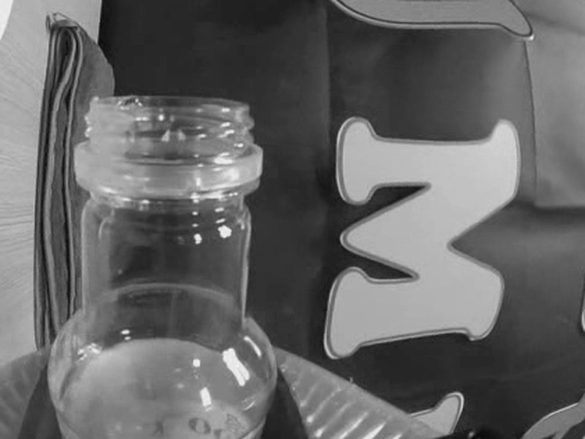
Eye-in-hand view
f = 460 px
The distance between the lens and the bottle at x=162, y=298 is 3.7 in.
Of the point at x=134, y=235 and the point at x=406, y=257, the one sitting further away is the point at x=406, y=257.
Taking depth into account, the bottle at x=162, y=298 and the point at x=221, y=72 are 21.3 in apart.
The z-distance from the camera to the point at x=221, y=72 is 22.5 in.
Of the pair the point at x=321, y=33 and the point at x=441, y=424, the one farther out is the point at x=441, y=424.
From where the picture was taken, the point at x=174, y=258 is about 3.6 in away.
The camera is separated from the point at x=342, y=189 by 24.0 in.
